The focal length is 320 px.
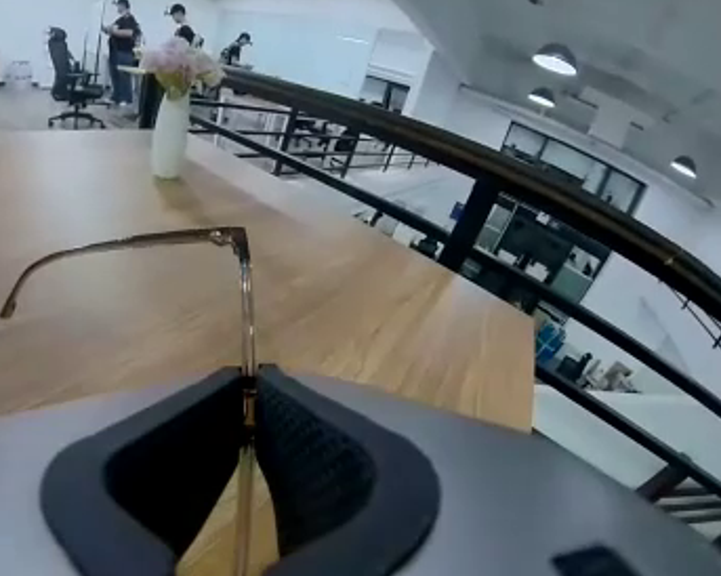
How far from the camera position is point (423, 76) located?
14.357 feet

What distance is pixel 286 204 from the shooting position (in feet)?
2.235

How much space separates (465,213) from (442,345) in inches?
15.64

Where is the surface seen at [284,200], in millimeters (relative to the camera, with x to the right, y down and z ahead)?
(-167, -197, 695)

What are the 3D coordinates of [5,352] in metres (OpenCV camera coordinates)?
(-0.301, 0.082, 0.175)

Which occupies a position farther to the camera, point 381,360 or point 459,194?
point 459,194

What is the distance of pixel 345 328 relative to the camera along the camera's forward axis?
0.428 meters

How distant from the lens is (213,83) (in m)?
0.495

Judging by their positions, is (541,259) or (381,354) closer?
(381,354)

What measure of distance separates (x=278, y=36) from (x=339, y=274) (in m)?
5.775

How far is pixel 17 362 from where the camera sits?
178 mm

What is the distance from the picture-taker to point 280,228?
1.908ft

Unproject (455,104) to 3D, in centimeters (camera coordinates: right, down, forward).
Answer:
(209.8, -351.4, 589.2)

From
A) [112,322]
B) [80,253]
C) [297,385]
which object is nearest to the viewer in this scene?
[297,385]

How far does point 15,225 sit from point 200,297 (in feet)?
0.993

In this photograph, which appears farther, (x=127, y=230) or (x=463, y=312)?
(x=463, y=312)

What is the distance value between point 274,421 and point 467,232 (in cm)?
75.2

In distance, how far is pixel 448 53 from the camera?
431.6cm

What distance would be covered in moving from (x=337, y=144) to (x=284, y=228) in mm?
3243

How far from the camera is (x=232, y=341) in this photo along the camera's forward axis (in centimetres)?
32.8

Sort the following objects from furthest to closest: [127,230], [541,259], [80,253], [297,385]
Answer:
1. [541,259]
2. [127,230]
3. [80,253]
4. [297,385]

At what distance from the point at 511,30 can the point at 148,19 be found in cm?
628.3

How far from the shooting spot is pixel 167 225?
43.4cm
